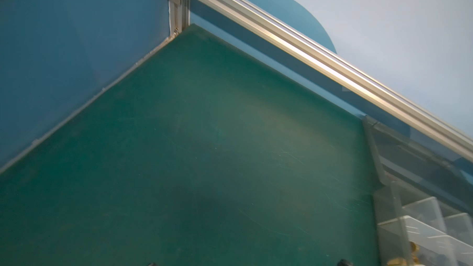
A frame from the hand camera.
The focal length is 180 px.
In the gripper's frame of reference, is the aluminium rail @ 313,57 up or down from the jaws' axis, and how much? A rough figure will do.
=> up 0.10 m
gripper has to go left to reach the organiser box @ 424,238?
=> no
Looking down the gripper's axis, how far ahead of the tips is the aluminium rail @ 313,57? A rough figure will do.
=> 0.33 m
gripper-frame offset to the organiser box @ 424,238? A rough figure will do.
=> right 0.26 m, down 0.13 m, forward 0.12 m
